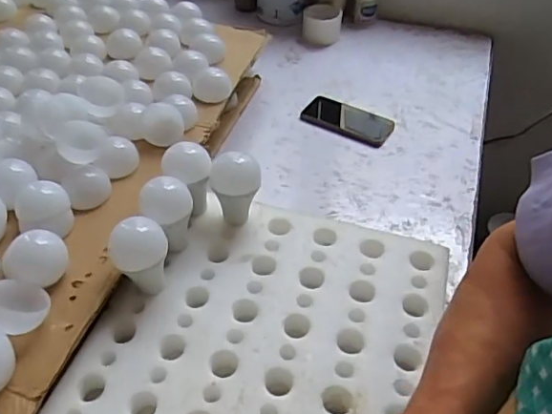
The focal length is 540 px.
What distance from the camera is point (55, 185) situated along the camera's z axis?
66.9 centimetres

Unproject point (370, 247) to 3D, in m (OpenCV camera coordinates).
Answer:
(0.119, 0.051, 0.703)

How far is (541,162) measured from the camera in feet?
1.42

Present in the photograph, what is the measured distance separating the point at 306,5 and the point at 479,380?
1.11 meters

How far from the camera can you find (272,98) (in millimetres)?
1074

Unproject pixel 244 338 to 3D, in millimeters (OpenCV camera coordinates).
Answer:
(-36, 146, 604)

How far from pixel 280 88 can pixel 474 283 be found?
745 millimetres

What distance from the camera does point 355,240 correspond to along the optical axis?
0.71 metres

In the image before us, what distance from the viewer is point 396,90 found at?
1111mm

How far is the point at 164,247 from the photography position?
1.969 ft

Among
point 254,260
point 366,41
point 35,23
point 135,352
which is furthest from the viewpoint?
point 366,41

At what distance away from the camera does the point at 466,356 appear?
398 mm

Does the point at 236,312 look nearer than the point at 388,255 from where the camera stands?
Yes

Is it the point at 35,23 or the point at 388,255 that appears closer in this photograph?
the point at 388,255

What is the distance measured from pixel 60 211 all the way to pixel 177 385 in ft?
0.87

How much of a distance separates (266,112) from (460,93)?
0.41 metres

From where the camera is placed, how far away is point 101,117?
0.78 meters

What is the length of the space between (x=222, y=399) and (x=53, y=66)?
0.66 meters

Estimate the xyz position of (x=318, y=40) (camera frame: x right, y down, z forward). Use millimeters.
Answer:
(97, -387, 1238)

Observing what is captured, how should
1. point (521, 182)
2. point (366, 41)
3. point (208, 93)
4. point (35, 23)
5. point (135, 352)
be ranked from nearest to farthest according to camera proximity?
point (135, 352), point (208, 93), point (35, 23), point (366, 41), point (521, 182)

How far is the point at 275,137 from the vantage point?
3.249ft

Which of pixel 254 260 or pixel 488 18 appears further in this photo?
pixel 488 18

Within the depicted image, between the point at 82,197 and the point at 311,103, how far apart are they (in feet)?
1.72
